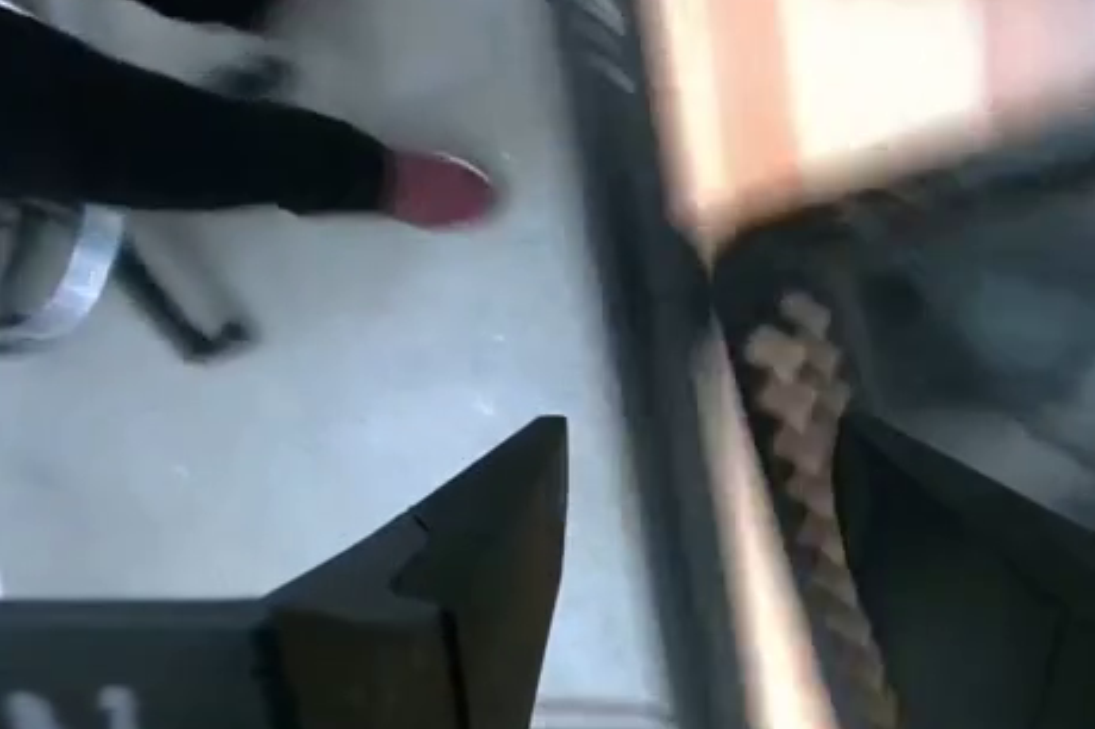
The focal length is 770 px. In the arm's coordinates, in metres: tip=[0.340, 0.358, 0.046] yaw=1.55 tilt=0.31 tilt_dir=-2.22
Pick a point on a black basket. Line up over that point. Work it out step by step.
Black basket: pixel (1050, 360)
Spot straight below the gripper: (741, 362)
Offset right in the picture ≈ 0.059 m
Offset up in the picture ≈ 0.003 m
Picture right, in the arm's axes = (cos(yaw), sin(yaw)) = (cos(1.55), sin(1.55)) = (0.021, 1.000)
Picture up, in the arm's axes = (-sin(yaw), cos(yaw)) = (-1.000, 0.021)
Move = offset right × picture right + offset up × picture up = 0.059 × (0.021, 1.000) + 0.003 × (-1.000, 0.021) = (-0.002, 0.059) m
Goal = tip + move = (0.340, 0.358) + (-0.002, 0.059) = (0.338, 0.417) m
Length of the move = √((-0.002)² + 0.059²) = 0.059 m
Lined up before the move (within 0.02 m)? 0.059 ≥ 0.02, so no
